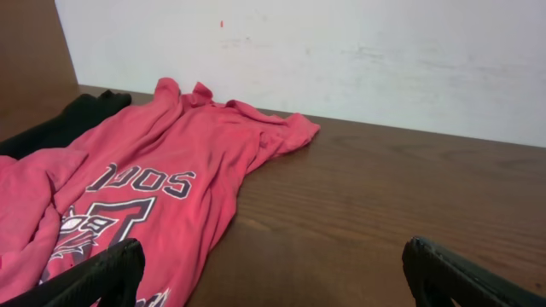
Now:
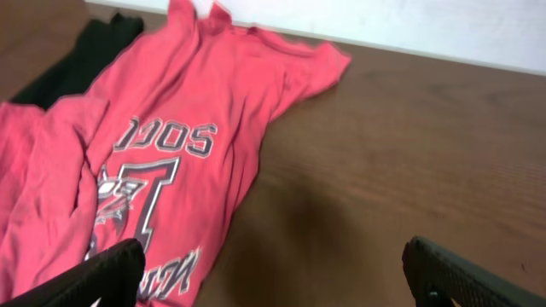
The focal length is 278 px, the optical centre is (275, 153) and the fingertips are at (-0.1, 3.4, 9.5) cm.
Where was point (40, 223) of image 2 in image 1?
out of view
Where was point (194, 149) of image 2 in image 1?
[171, 190]
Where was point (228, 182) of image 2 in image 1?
[204, 221]
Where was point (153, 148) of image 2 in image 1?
[128, 188]
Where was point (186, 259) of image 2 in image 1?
[152, 301]
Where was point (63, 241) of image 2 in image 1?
[7, 274]
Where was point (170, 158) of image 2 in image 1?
[145, 198]
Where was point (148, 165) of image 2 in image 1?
[121, 203]
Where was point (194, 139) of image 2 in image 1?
[172, 182]
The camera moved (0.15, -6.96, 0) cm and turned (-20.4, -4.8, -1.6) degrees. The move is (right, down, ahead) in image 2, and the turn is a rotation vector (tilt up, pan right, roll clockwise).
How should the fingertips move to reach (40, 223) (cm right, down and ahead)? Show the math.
Match in image 1: out of view, so can't triangulate
Depth by eye ≈ 25.3 cm
Right of the camera ≈ -21.7 cm
Down from the camera ≈ 6.4 cm
From the fingertips = (right, down, depth) - fingertips = (-21.7, 6.4, 25.3) - (-0.1, 3.4, 9.5) = (-21.6, 3.0, 15.8) cm
If I closed now, would that point be between the fingertips? no
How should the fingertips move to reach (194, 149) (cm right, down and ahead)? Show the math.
Match in image 1: (171, 190)
Lens distortion: small
With the camera's turn undone = (171, 190) rotated by (20.4, 4.8, 1.6) degrees = (196, 87)
Disparity in y = 87 - 149 = -62 px
Pixels from centre = 87 - 153 = -66 px
Depth = (focal length × move down - pixels from centre × move ahead) / disparity = (278 × (-6.96) - (-66) × 0) / (-62) = (-1934.88 - 0) / (-62) = -1934.88 / (-62) = 31.2 cm
Right of the camera = (x - centre x) × depth / focal length = (194 - 275) × 31.2 / 278 = -9.1 cm
Down from the camera = (y - centre y) × depth / focal length = (149 - 153) × 31.2 / 278 = -0.4 cm
From the fingertips = (right, down, depth) - fingertips = (-9.1, -0.4, 31.2) - (-0.1, 3.4, 9.5) = (-9.0, -3.8, 21.7) cm
If I closed now, would that point be between the fingertips? no
